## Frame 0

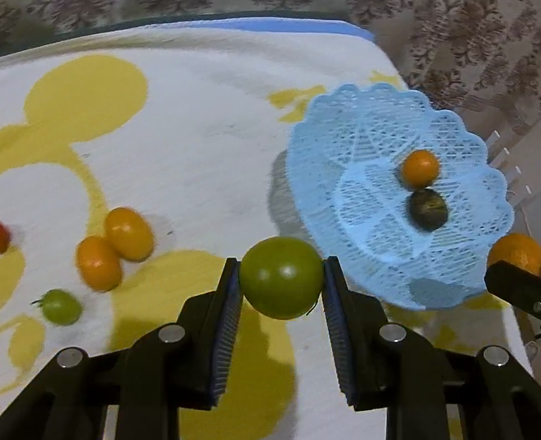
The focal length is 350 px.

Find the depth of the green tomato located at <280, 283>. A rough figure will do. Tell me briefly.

11 cm from the camera.

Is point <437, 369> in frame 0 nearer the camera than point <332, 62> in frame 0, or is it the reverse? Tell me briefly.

Point <437, 369> in frame 0, I think.

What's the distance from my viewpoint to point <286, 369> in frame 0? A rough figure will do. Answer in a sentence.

Its depth is about 24 cm.

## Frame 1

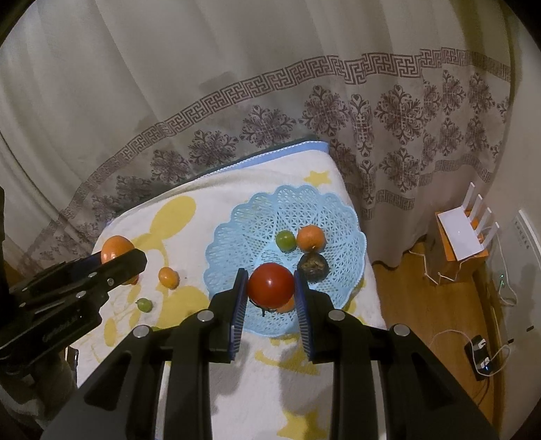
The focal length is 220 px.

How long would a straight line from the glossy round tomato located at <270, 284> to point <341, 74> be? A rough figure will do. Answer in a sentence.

The distance is about 45 cm.

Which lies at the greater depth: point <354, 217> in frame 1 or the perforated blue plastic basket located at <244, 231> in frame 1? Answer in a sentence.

The more distant is the perforated blue plastic basket located at <244, 231> in frame 1.

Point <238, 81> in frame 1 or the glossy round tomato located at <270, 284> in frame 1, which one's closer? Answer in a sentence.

Pretty sure it's the glossy round tomato located at <270, 284> in frame 1.

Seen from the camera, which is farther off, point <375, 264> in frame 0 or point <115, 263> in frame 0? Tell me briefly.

Point <375, 264> in frame 0.

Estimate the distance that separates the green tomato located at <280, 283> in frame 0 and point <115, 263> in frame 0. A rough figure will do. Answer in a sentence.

I get 17 cm.

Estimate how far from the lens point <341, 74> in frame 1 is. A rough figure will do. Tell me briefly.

36 cm.

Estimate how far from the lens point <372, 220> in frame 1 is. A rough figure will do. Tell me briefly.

64 cm from the camera.

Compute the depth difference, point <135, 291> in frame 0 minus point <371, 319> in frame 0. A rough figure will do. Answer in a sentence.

It's 16 cm deeper.

